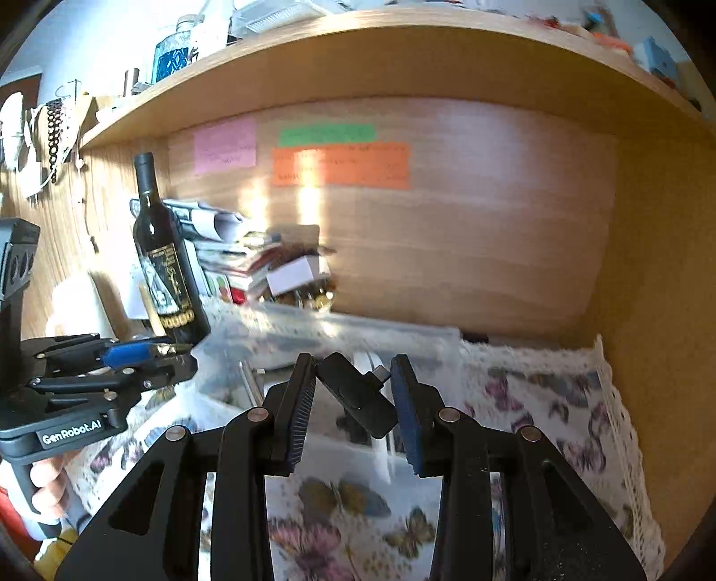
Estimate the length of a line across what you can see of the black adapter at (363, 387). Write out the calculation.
Actual size ≈ 2.6 cm
Endpoints: (343, 407), (384, 368)
Apparent size = √((384 - 343)² + (407 - 368)²) = 57 px
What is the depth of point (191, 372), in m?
0.14
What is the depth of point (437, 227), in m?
0.36
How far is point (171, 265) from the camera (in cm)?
30.1
